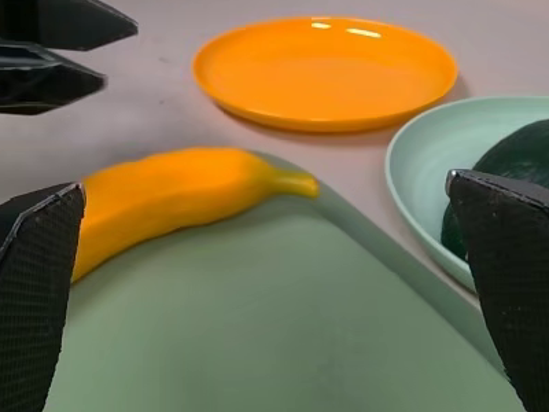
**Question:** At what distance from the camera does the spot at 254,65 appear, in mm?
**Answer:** about 436mm

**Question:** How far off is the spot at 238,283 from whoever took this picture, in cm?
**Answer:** about 24.3cm

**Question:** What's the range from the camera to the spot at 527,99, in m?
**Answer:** about 0.341m

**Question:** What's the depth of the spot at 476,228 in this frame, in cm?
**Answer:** about 9.8cm

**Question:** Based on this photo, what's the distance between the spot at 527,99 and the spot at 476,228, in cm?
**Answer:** about 27.9cm

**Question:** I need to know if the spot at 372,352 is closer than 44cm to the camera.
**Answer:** yes

